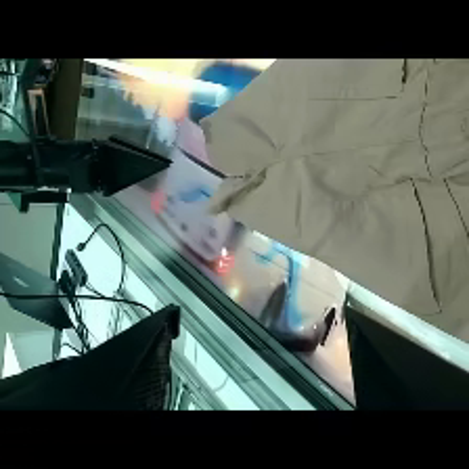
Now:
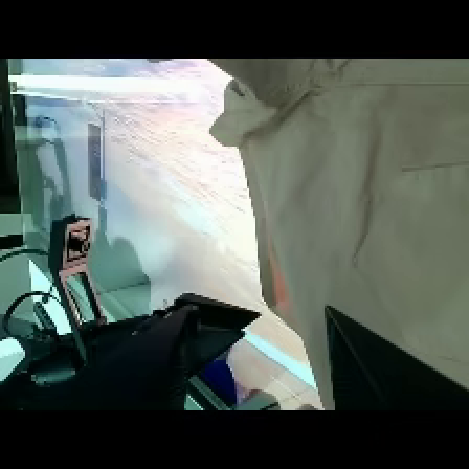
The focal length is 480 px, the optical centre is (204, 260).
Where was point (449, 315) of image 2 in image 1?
out of view
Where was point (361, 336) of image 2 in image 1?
on the gripper
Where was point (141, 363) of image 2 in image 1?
on the gripper
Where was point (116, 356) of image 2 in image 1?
on the gripper
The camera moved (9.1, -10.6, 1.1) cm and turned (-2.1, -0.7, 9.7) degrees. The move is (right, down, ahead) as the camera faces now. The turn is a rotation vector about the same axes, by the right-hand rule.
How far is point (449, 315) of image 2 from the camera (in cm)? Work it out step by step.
Same point in image 1: out of view, so can't triangulate
Estimated depth ≈ 26.8 cm
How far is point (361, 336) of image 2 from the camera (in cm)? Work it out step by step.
Same point in image 1: it moves with the camera, so can't triangulate
Estimated depth ≈ 13.6 cm
